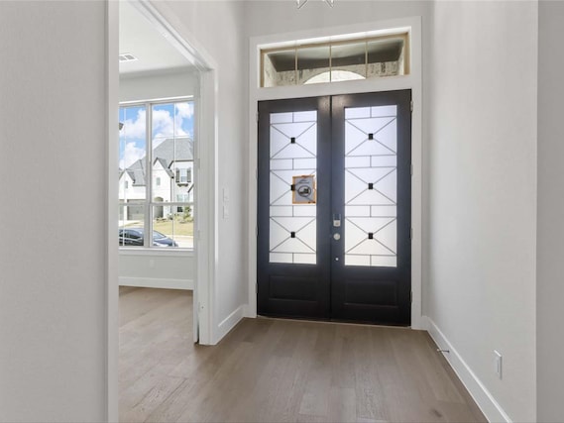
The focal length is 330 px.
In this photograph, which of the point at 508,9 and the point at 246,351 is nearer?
the point at 508,9

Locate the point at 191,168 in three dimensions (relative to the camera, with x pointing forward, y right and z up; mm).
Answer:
(4978, -1381, 651)

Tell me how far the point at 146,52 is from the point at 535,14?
14.0 feet

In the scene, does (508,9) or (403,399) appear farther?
(403,399)

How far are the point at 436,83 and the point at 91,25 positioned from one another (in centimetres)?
270

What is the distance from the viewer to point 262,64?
11.8 ft

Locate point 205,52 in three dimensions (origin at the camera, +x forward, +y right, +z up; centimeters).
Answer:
(260, -61, 127)

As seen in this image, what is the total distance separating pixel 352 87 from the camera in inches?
131

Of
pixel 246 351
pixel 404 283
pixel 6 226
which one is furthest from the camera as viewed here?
pixel 404 283

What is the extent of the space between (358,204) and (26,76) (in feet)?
9.26

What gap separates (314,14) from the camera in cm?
339

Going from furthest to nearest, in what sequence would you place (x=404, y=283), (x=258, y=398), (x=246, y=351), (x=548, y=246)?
(x=404, y=283) → (x=246, y=351) → (x=258, y=398) → (x=548, y=246)

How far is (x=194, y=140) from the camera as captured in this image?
112 inches

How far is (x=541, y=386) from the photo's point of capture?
135 centimetres

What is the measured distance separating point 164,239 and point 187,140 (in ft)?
5.18

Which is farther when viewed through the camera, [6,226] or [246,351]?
[246,351]

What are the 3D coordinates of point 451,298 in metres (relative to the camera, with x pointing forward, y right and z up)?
(2.50, 1.28, -0.66)

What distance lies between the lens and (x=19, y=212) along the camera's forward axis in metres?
1.09

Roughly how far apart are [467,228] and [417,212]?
1068 millimetres

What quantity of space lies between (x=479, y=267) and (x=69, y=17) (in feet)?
7.87

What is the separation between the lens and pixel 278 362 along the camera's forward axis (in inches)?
96.4

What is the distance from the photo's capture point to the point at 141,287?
495 centimetres

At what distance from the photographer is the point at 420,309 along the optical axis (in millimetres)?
3201
